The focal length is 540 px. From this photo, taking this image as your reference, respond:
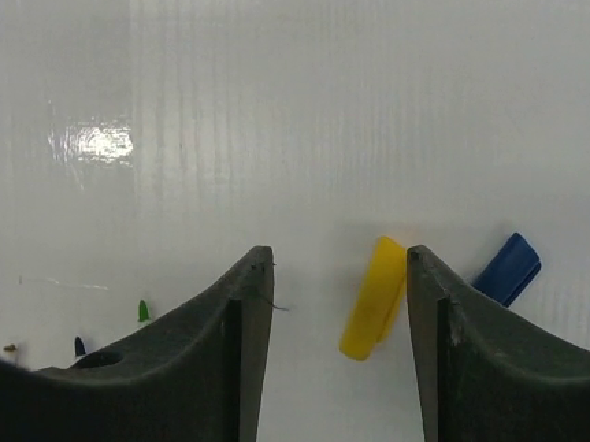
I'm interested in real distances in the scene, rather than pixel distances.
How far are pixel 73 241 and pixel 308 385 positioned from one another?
0.330 ft

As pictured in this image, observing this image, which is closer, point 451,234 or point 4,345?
point 451,234

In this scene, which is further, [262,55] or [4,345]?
[4,345]

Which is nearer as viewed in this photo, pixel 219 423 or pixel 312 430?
pixel 219 423

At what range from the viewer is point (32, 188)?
0.205 m

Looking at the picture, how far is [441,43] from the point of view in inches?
6.47

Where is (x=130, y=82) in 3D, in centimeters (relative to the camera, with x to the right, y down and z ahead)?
(-5.7, -4.8, 19.0)

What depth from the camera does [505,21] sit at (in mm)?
159

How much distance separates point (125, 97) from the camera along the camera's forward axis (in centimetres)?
19.1

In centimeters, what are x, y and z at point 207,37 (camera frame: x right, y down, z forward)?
(-2.9, -6.2, 18.1)

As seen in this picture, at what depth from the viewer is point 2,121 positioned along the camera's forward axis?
204 mm

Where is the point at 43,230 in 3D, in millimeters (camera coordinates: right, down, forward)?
(-93, 3, 207)

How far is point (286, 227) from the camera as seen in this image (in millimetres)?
185

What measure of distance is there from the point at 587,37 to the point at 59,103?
0.179 m

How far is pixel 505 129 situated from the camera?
0.164m

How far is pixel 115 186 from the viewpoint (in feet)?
0.648

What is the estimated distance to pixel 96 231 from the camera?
20.2 cm

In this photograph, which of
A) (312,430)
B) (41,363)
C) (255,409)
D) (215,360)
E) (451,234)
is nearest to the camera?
(215,360)

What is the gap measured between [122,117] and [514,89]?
0.133m

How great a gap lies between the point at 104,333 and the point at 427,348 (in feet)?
0.459

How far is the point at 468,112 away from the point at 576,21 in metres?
0.042

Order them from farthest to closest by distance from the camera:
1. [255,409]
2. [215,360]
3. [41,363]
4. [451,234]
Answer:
[41,363], [451,234], [255,409], [215,360]

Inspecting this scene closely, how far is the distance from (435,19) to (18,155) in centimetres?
15.6
